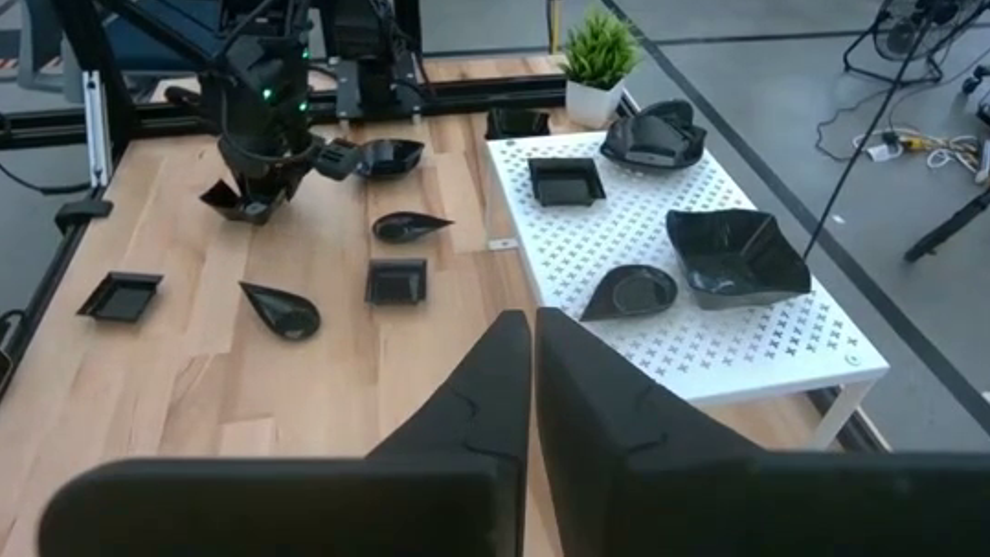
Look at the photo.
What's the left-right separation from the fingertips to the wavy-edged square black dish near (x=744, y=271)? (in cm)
right: 18.3 cm

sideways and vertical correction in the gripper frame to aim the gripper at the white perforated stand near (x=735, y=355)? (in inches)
right: 6.5 in / down: 6.6 in

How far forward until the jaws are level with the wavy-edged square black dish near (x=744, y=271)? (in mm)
299 mm

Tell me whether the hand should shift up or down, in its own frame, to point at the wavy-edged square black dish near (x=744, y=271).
down

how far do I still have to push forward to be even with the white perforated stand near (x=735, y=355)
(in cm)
25.5 cm

